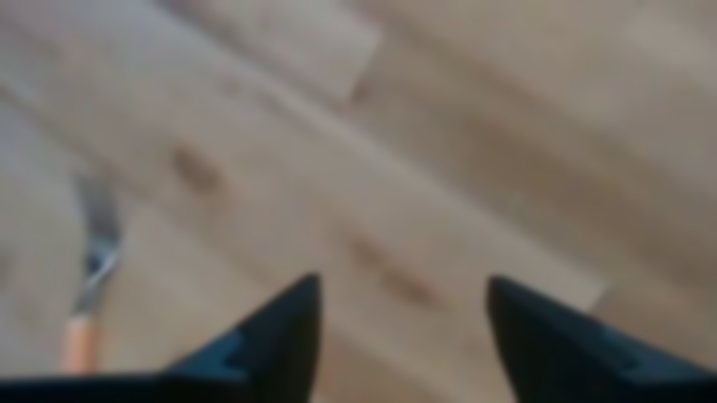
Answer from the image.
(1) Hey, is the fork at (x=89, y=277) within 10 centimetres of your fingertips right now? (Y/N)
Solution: N.
